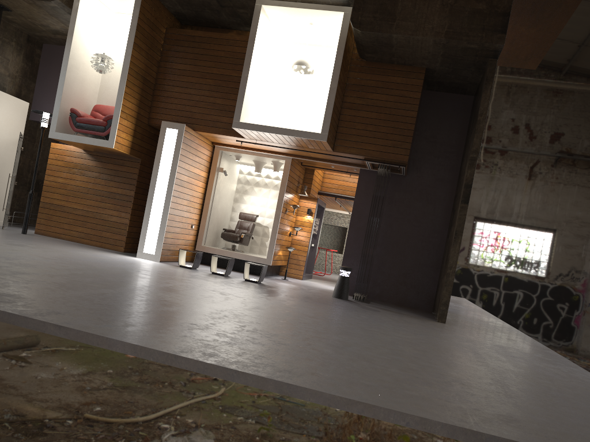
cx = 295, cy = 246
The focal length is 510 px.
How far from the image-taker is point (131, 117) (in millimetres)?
11200

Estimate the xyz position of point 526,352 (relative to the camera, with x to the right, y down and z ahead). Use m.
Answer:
(3.56, 1.63, 7.84)

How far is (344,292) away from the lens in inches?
423

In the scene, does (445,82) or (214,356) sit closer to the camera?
(214,356)

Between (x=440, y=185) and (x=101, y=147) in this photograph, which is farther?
(x=440, y=185)

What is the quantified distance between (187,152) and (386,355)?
25.5 ft

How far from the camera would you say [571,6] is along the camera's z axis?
11695 mm

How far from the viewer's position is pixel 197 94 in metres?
11.7

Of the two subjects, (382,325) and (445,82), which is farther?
(445,82)

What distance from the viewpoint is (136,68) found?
11049 millimetres

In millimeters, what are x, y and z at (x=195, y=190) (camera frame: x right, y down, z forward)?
(-2401, -1361, 12328)

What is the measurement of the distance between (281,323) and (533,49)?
40.4ft

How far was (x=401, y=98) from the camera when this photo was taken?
1069cm

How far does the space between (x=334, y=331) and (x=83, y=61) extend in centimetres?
907

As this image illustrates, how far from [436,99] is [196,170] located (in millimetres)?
5877

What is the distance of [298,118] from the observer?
11.9m

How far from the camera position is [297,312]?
736cm

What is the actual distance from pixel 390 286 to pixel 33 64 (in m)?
11.2

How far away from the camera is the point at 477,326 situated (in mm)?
10436

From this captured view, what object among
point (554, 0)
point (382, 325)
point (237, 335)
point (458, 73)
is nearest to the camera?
point (237, 335)

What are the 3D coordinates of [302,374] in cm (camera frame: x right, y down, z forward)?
(6, 99, 394)

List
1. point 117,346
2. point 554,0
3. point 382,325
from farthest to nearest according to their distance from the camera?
1. point 554,0
2. point 382,325
3. point 117,346

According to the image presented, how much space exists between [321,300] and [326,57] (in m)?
5.81
